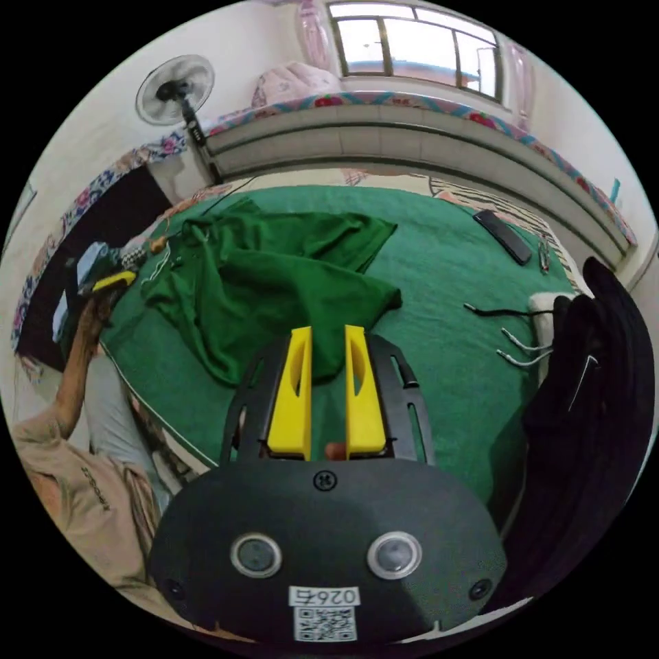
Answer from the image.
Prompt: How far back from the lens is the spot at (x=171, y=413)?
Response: 28.6 centimeters

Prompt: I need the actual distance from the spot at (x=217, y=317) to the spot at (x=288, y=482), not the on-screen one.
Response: 39.8 centimeters

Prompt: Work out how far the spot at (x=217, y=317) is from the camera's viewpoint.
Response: 36.1 centimeters

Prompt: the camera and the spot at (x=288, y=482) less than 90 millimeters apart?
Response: Yes

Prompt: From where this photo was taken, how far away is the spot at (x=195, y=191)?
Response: 111.0 centimeters

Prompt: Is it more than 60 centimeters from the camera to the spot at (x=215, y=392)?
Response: No

